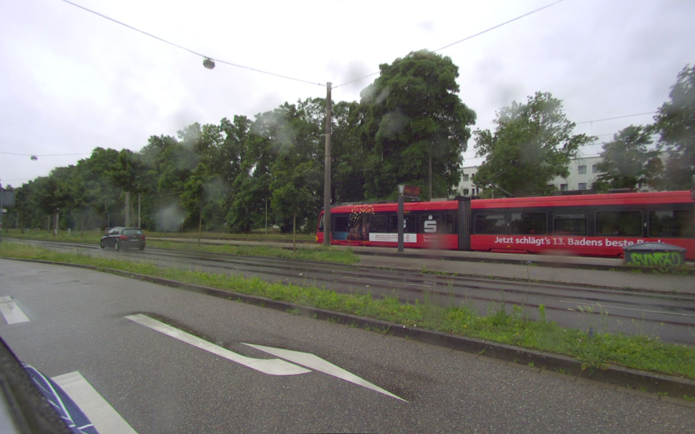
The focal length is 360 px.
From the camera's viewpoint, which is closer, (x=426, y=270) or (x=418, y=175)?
(x=426, y=270)

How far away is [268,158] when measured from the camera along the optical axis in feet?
165

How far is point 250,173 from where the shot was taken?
51.8 meters

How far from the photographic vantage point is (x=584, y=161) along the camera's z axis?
201ft

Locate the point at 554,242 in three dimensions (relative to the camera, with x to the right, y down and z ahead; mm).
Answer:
(11116, 1351, 18953)

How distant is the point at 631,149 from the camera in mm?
46707

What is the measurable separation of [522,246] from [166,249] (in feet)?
76.8

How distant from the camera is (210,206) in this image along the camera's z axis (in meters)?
24.6

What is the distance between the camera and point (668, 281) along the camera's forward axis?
10272 millimetres

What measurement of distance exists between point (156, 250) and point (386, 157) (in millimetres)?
21753

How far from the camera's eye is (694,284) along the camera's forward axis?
9916 mm

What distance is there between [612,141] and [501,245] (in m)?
39.5

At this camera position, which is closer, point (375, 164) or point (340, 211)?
point (340, 211)

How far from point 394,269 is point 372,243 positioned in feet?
39.4

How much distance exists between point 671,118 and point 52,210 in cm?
7253

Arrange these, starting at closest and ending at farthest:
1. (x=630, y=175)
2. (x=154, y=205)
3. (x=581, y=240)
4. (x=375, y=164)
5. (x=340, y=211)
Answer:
(x=581, y=240)
(x=340, y=211)
(x=375, y=164)
(x=630, y=175)
(x=154, y=205)

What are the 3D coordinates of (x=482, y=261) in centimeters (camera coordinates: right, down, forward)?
(598, 188, 1538)

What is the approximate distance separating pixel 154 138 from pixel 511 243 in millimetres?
66666

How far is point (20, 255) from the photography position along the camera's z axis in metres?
16.4

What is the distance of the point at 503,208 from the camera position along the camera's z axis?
2069cm

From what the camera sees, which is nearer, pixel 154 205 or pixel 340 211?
pixel 340 211

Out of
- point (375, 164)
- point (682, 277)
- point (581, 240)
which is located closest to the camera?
point (682, 277)

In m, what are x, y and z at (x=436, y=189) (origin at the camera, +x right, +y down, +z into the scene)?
(10.66, -2.87, 40.74)
